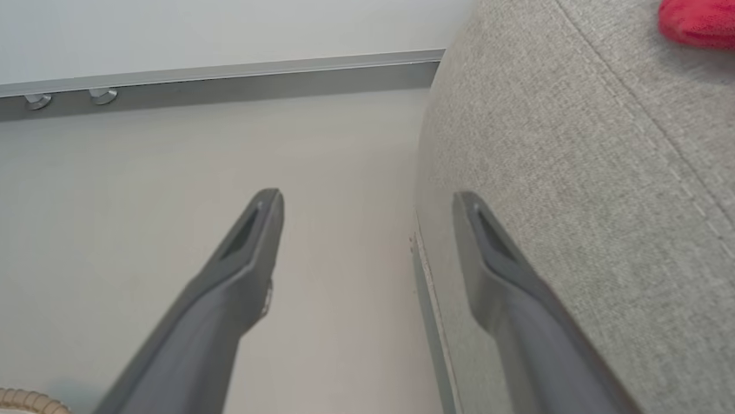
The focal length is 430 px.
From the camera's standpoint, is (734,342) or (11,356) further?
(11,356)

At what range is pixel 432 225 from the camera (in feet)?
0.963

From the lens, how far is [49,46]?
489 millimetres

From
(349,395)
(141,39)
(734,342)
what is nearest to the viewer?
(734,342)

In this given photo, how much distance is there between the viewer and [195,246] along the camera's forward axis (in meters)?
0.481

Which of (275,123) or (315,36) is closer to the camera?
(315,36)

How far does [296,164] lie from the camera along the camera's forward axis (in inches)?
21.56

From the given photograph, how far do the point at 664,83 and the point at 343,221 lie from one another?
1.264ft

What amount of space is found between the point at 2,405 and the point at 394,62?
20.48 inches

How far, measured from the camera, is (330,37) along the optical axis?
529mm

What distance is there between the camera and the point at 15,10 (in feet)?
1.469

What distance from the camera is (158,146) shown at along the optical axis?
56.7cm

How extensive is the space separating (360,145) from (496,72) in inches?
14.68

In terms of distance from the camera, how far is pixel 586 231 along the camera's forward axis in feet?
0.479

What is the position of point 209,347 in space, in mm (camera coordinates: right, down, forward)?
(-26, 23, 71)

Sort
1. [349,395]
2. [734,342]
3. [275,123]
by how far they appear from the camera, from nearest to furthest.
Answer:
[734,342] → [349,395] → [275,123]

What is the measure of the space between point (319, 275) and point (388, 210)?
0.113 m

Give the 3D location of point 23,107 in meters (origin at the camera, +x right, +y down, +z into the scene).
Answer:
(-0.534, -0.152, 0.616)

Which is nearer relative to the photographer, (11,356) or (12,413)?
(12,413)

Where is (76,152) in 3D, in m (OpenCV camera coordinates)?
(-0.402, -0.074, 0.563)

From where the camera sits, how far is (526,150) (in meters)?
0.175

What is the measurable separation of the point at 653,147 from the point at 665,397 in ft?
0.237

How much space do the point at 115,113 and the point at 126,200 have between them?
0.580ft
